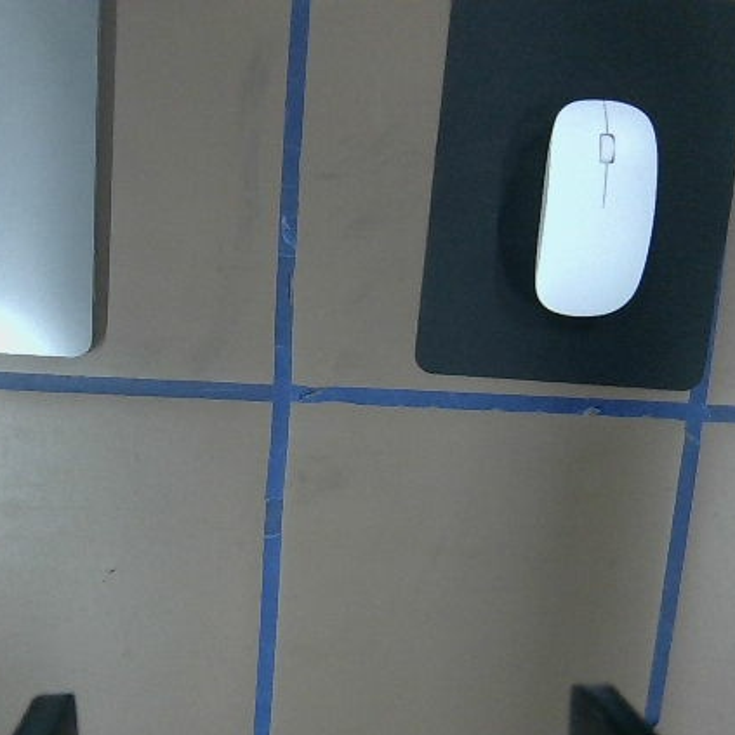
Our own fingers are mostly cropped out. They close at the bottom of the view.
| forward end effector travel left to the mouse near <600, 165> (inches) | 11 |
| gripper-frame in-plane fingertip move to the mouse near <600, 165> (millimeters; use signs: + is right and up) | [164, 158] |
